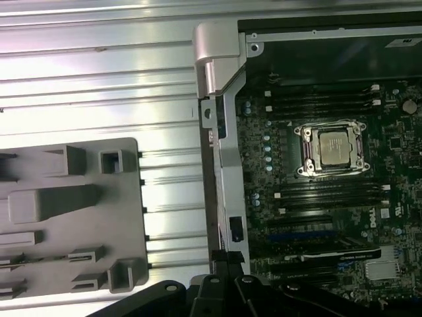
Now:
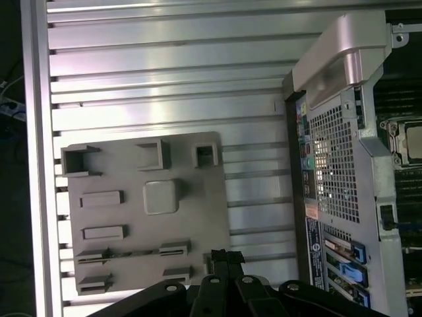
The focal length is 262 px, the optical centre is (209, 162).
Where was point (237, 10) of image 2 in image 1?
[156, 17]
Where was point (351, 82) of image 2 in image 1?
[210, 91]
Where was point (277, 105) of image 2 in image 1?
[194, 110]
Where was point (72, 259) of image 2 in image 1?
out of view
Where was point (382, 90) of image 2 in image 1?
[297, 95]
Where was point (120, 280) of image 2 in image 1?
[33, 285]
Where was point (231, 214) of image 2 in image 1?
[146, 219]
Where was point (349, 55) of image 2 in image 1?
[208, 64]
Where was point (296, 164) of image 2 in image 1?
[209, 170]
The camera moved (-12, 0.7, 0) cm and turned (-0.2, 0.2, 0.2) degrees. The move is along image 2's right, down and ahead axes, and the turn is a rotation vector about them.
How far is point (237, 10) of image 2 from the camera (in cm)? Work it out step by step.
Match in image 1: (156, 17)
Lens distortion: small
Corrected for the turn = (156, 17) rotated by (0.2, -0.2, -0.2) degrees = (154, 16)
Disparity in x = 154 - 237 = -83 px
Pixels from centre = 154 - 209 = -55 px
Depth = (focal length * move right - pixels from centre * move ahead) / disparity = (262 * (-12) - (-55) * 0) / (-83) = (-3144 - 0) / (-83) = -3144 / (-83) = 37.9 cm
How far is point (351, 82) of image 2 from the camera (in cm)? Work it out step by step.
Match in image 1: (210, 91)
Lens distortion: small
Corrected for the turn = (210, 91) rotated by (0.2, -0.2, -0.2) degrees = (209, 90)
Disparity in x = 209 - 351 = -142 px
Pixels from centre = 209 - 209 = 0 px
Depth = (focal length * move right - pixels from centre * move ahead) / disparity = (262 * (-12) - 0 * 0) / (-142) = (-3144 - 0) / (-142) = -3144 / (-142) = 22.1 cm
